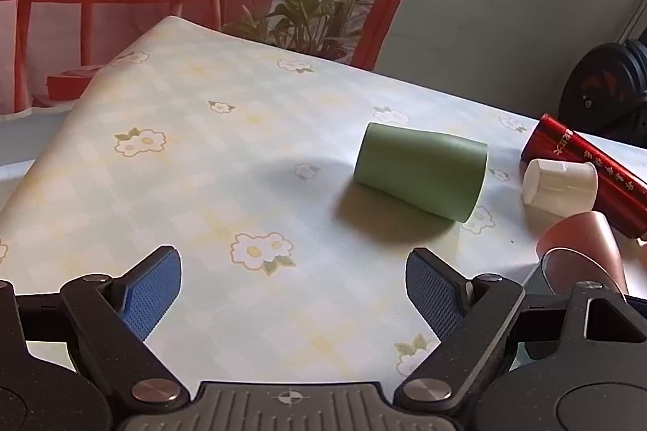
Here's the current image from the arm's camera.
(1) Let's figure out how wide the matte green cup is. Answer in centimetres.
Solution: 6.1 cm.
(2) distance camera the exercise bike
Answer in centimetres.
Solution: 113.5 cm.
(3) depth from camera for the matte green cup
Answer in centimetres.
Solution: 35.1 cm.
(4) How far does the matte green cup extend at its longest? Answer in centimetres.
Solution: 10.2 cm.
